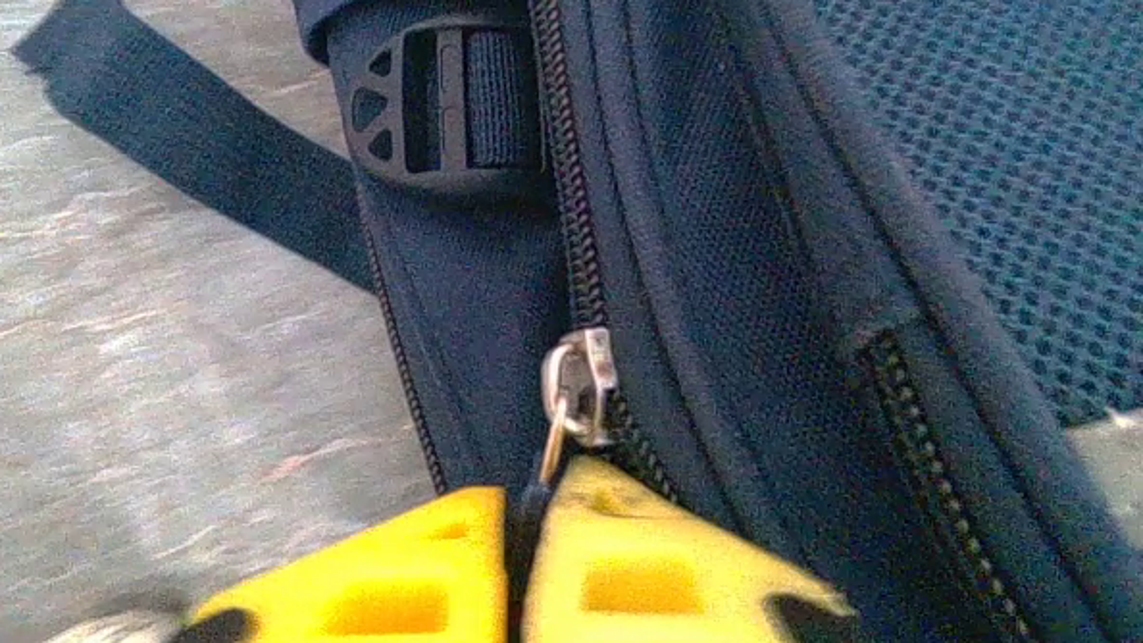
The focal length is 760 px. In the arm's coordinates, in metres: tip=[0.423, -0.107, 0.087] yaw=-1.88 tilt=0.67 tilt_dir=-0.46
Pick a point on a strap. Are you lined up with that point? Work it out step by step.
Strap: pixel (201, 135)
Spot straight below the gripper: (493, 464)
Offset right in the picture ~ -0.066 m
Offset up in the picture ~ 0.073 m
Picture right, in the arm's axes = (cos(yaw), sin(yaw)) = (cos(-1.88), sin(-1.88)) = (-0.304, -0.953)
Picture up, in the arm's axes = (-sin(yaw), cos(yaw)) = (0.953, -0.304)
Move = offset right * picture right + offset up * picture up = -0.066 * (-0.304, -0.953) + 0.073 * (0.953, -0.304) = (0.090, 0.041) m
Target = tip + move = (0.423, -0.107) + (0.090, 0.041) = (0.513, -0.066) m
Length of the move = sqrt(0.090**2 + 0.041**2) = 0.099 m
Lined up (within 0.02 m)? 0.099 >= 0.02, so no
